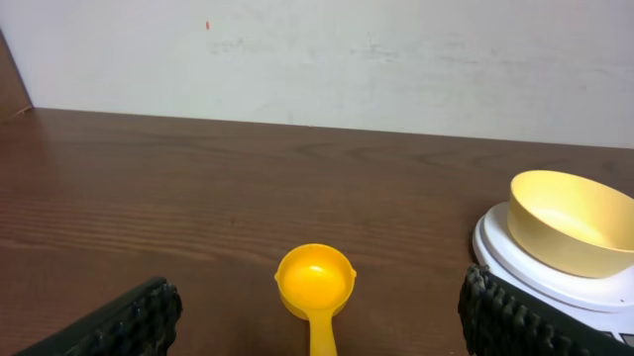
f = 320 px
Would turning the camera to the left make the scale near (595,300) drift toward the edge of the frame? Return JSON.
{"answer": "yes"}
Does hugging the left side of the frame give more or less clearance from the bowl near (571,216) than hugging the right side? Return JSON.
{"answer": "more"}
